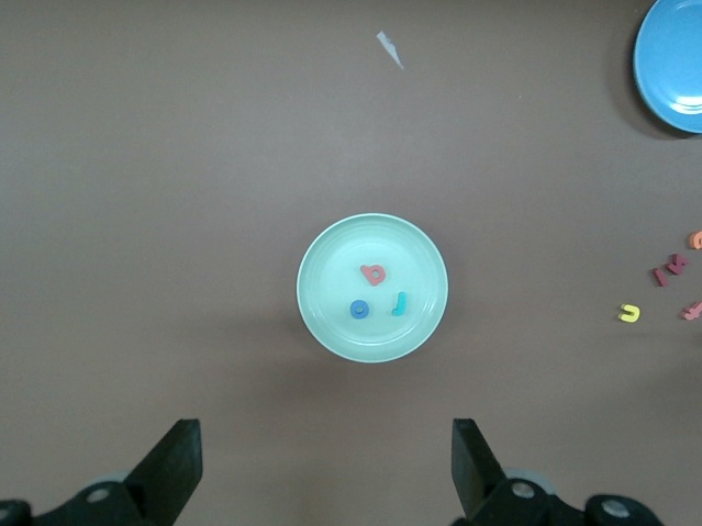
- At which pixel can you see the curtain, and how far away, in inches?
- There isn't a curtain in this view.
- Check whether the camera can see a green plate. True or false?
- True.
